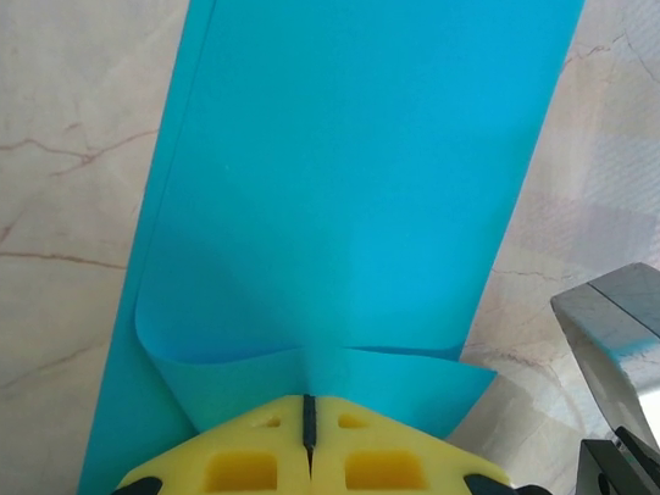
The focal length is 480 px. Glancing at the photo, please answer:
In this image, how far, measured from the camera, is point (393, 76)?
8.7 centimetres

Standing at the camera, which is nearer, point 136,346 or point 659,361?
point 136,346

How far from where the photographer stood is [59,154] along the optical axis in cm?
5.2

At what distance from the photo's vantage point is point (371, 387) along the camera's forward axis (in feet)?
0.358

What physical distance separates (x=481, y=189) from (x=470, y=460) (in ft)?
0.230

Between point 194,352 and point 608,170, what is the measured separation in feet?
0.562

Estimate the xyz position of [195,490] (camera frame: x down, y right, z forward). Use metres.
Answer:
(0.031, -0.017, 0.061)

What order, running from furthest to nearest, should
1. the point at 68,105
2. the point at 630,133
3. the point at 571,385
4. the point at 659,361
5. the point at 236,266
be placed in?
the point at 571,385 > the point at 630,133 > the point at 659,361 > the point at 236,266 > the point at 68,105

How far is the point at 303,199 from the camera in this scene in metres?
0.079

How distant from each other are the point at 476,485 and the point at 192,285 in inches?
1.82

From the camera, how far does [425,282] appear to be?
0.112m

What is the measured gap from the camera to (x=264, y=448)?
2.78 inches

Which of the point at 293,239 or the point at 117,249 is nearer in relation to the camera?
the point at 117,249

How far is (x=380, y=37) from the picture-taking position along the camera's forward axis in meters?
0.082

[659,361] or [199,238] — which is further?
[659,361]

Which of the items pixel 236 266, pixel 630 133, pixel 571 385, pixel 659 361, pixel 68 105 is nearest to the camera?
pixel 68 105

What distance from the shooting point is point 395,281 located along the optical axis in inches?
4.10

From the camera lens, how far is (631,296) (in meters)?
0.111

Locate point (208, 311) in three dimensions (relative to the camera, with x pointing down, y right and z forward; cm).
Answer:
(1.0, -1.9, 7.2)

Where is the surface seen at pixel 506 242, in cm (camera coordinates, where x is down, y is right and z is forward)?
(-0.2, 5.0, 13.8)

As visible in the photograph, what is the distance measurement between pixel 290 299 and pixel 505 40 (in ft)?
0.252

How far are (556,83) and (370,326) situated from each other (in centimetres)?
8.7

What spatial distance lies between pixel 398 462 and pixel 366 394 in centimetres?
3.7
